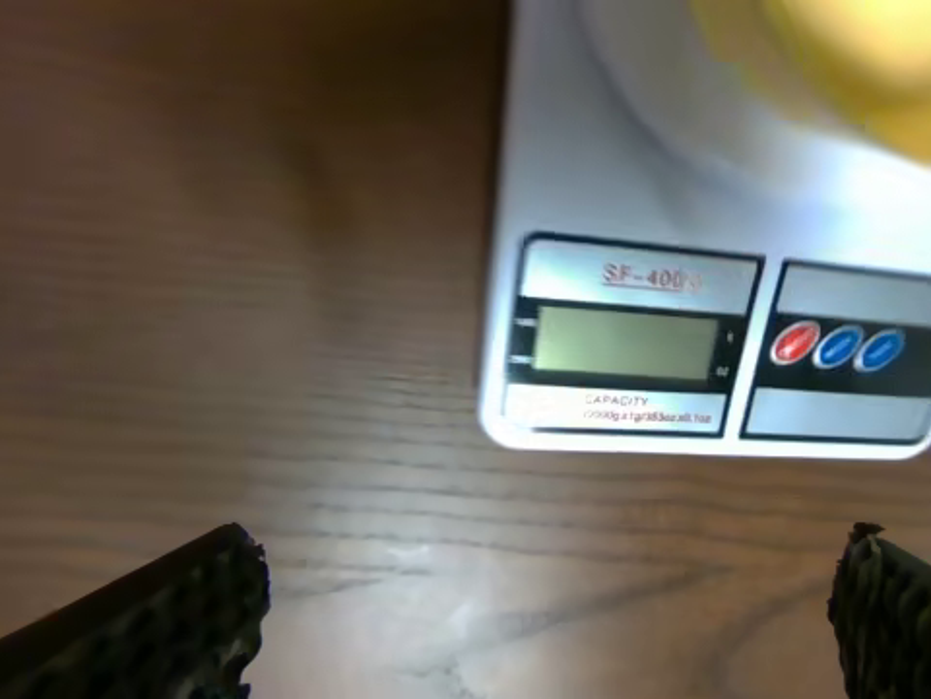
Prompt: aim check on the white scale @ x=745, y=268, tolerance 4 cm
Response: Nope

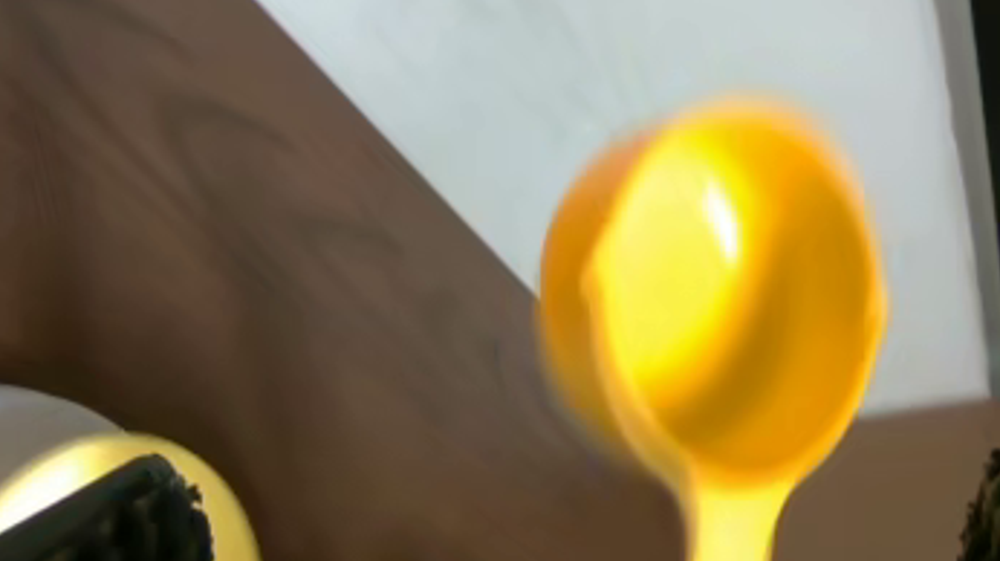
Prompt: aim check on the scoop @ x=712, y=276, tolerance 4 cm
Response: Yep

